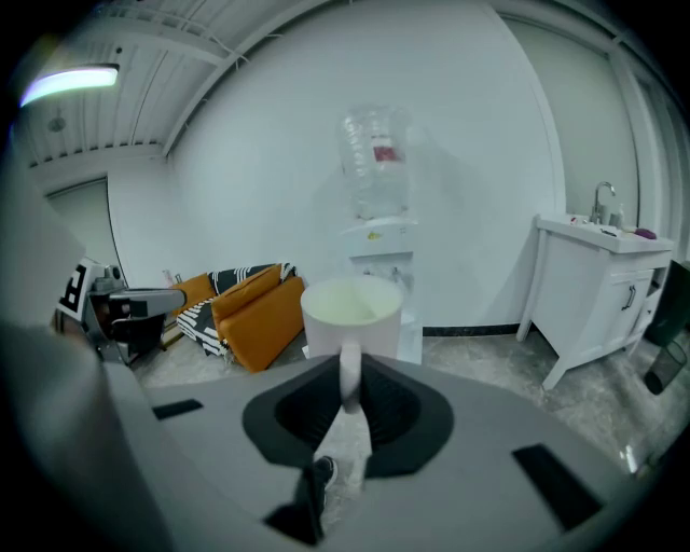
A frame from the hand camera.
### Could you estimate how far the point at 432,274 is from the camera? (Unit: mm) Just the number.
904

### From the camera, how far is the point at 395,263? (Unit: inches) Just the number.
23.0

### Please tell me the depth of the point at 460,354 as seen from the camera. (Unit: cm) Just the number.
86.2

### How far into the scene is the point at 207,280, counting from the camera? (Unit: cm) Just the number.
174.4

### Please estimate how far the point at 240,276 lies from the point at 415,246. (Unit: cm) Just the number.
162.4

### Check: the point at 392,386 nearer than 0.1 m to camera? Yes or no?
Yes

